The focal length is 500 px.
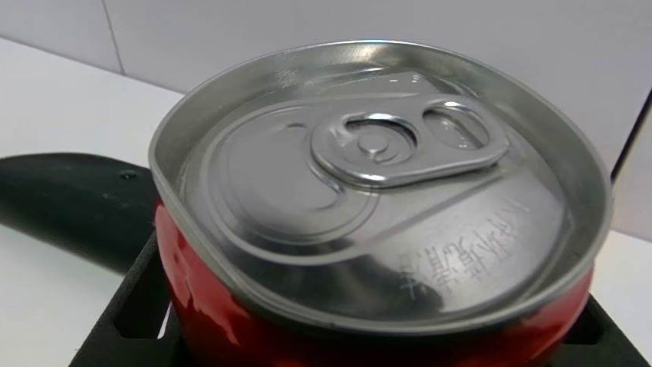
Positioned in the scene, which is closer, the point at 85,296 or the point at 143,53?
the point at 85,296

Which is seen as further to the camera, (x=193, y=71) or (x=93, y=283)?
(x=193, y=71)

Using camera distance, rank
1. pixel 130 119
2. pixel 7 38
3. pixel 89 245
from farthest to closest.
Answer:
pixel 7 38
pixel 130 119
pixel 89 245

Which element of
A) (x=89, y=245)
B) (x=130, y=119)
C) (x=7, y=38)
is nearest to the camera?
(x=89, y=245)

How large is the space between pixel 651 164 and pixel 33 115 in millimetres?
450

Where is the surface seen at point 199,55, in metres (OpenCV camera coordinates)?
(-0.104, -0.104, 0.407)

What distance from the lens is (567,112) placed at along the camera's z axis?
291 millimetres

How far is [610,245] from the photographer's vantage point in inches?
12.64

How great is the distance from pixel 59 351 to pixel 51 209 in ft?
0.261

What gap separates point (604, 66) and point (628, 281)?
0.125 m

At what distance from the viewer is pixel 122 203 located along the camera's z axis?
0.272 m

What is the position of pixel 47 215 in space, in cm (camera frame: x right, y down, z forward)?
(-16.0, 1.8, 27.5)

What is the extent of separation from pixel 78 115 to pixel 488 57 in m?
0.326

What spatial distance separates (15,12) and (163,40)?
0.204 meters

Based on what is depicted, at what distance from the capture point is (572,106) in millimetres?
289

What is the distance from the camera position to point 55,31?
0.482m

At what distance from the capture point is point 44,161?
0.290m

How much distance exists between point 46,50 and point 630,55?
0.515 metres

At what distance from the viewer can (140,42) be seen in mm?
431

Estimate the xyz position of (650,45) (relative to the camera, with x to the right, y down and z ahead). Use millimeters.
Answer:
(156, -66, 253)

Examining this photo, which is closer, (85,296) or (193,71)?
(85,296)

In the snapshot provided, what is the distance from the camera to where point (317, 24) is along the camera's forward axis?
13.28 inches

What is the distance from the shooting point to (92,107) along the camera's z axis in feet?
1.401
